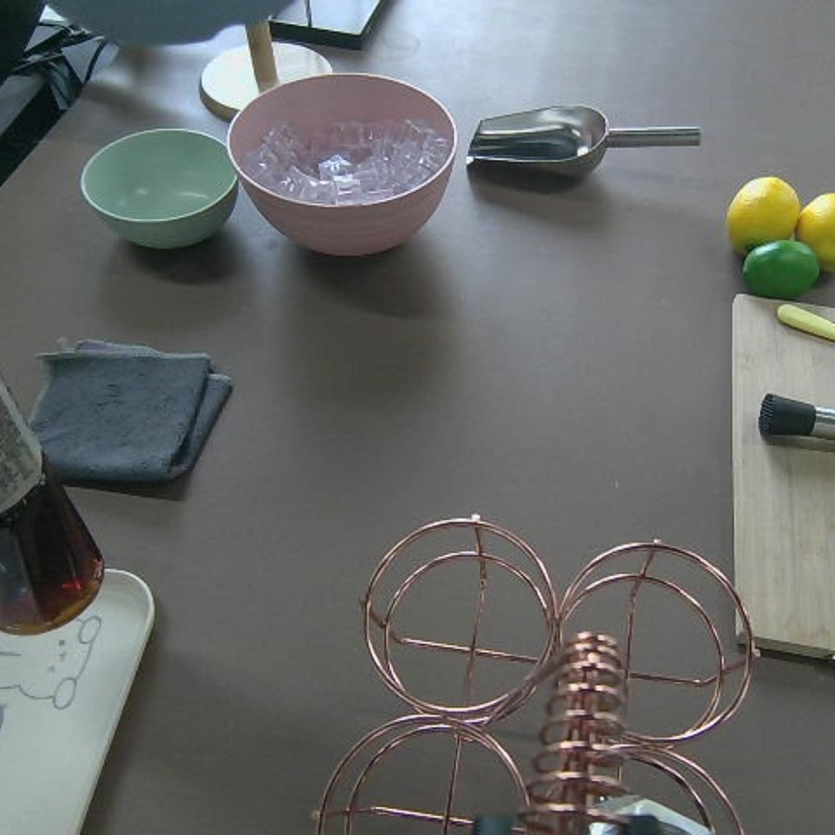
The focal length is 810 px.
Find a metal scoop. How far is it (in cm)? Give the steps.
Location: (561, 140)
Opposite edges: (472, 141), (700, 141)
Apparent size = 700 - 472 = 228 px
Real size ≈ 23.1 cm
Distance = focal length * real size / apparent size = 810 * 23.1 / 228 = 82.1 cm
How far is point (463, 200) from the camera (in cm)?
80.7
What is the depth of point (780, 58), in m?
1.015
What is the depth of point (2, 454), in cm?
33.4
